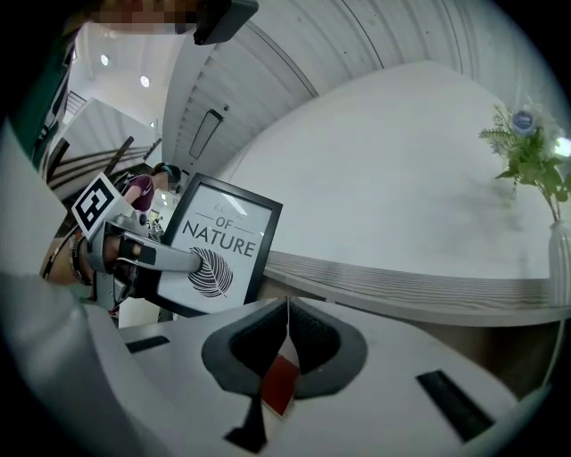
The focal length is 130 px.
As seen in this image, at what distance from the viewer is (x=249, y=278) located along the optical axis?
177 millimetres

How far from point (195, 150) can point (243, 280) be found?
2591mm

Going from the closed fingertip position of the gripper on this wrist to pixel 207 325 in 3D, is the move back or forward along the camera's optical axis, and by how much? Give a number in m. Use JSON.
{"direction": "back", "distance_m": 0.053}

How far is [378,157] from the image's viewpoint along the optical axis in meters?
0.327

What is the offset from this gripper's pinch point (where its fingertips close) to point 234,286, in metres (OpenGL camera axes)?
(-0.065, -0.024, -0.062)

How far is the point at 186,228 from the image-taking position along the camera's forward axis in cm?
16.1

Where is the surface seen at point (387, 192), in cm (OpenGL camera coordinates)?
(24.4, 9.1, -27.7)

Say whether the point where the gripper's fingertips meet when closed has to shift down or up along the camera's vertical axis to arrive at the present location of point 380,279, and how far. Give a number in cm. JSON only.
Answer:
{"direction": "down", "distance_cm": 3.9}

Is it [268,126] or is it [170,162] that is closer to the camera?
[268,126]

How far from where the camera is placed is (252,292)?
6.80 inches

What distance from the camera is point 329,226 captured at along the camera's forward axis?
1.144 feet

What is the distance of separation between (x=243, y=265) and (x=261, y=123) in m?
2.038

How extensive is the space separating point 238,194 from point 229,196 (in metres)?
0.014

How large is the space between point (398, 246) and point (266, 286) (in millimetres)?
366

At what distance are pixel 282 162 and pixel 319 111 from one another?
1.713 ft

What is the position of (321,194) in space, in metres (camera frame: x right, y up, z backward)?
(0.111, 0.114, -0.417)

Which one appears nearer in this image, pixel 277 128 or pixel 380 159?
pixel 380 159

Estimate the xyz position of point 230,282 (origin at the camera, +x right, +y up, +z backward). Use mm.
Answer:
(-77, -72, -168)

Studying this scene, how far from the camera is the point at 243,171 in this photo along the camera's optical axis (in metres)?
1.175

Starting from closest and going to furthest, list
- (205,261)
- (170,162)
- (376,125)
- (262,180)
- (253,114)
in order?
(205,261), (376,125), (262,180), (253,114), (170,162)

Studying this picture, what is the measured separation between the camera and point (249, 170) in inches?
41.40

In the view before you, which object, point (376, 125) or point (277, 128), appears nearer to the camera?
point (376, 125)

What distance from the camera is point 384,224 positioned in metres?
0.258

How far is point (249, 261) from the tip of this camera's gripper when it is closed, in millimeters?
90

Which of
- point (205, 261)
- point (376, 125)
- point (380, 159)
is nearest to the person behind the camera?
point (205, 261)

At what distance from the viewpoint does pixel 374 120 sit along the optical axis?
391 mm

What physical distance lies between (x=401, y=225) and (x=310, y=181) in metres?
0.335
